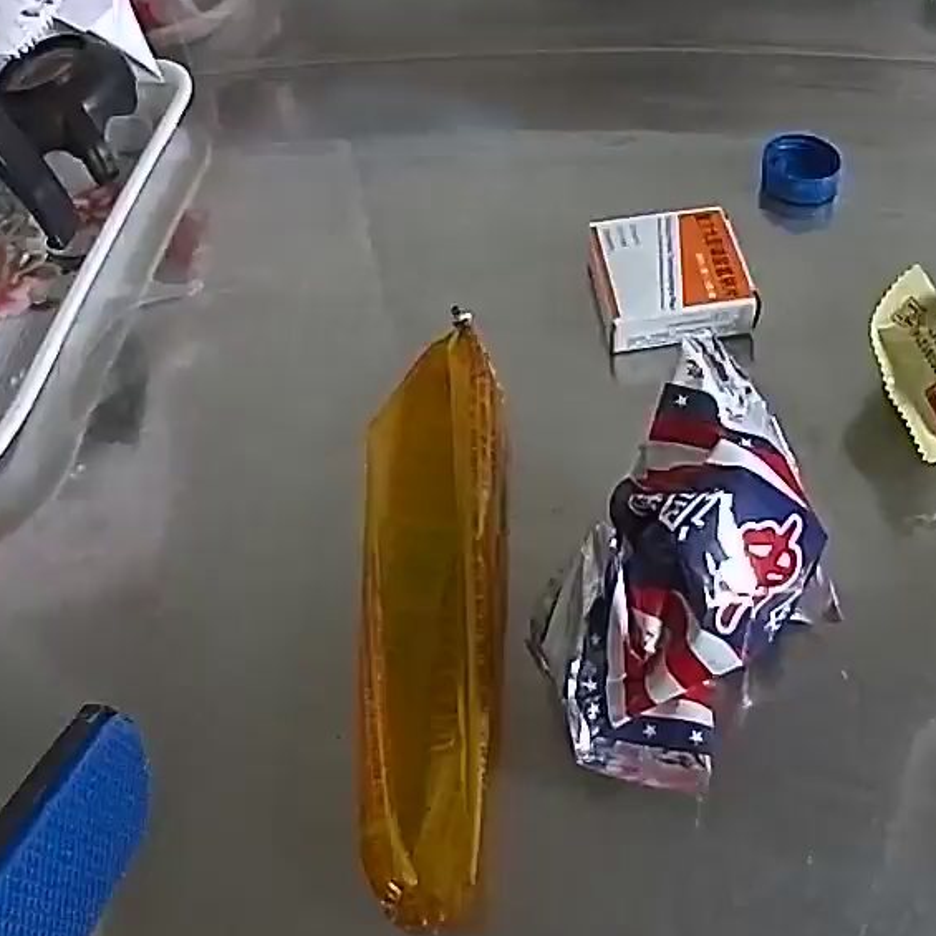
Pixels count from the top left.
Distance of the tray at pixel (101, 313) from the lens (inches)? around 15 in
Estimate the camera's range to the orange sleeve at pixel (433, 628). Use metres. around 0.27 m
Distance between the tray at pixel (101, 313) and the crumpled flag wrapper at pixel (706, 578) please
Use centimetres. around 27 cm
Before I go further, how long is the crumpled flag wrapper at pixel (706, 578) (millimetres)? around 98 mm
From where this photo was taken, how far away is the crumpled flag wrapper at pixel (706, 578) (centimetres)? around 23 cm
